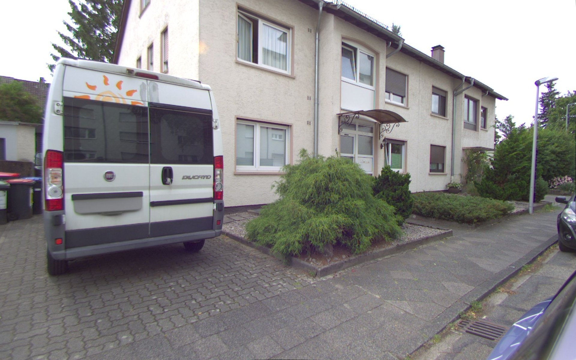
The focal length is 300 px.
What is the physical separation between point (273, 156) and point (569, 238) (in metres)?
6.65

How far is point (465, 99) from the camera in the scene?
614 inches

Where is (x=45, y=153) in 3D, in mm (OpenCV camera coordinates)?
(-2441, -226, 3044)

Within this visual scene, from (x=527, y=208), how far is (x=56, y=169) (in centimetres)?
1291

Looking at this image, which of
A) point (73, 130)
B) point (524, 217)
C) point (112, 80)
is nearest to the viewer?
point (73, 130)

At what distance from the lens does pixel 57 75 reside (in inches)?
121

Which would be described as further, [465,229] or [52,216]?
[465,229]

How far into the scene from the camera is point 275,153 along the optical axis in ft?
28.4

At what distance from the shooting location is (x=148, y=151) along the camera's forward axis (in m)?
3.63

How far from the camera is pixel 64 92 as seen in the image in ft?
10.4

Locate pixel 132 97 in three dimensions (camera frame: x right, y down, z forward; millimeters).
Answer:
(-1817, -912, 3562)

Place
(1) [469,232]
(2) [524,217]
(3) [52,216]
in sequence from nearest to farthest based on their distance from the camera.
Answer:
(3) [52,216]
(1) [469,232]
(2) [524,217]

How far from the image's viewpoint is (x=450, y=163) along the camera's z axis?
51.2 ft

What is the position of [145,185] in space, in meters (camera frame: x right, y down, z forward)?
(-1.70, 0.10, 3.64)

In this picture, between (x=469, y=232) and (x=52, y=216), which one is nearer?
(x=52, y=216)

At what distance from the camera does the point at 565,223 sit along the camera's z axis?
5.72 meters

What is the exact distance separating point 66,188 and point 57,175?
0.16 meters

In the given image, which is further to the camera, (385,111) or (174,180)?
(385,111)

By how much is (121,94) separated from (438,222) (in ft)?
25.0

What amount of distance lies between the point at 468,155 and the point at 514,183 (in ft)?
14.0

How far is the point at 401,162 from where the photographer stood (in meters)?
13.2

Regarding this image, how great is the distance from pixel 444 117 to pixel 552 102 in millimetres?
35106

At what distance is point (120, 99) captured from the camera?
349 centimetres
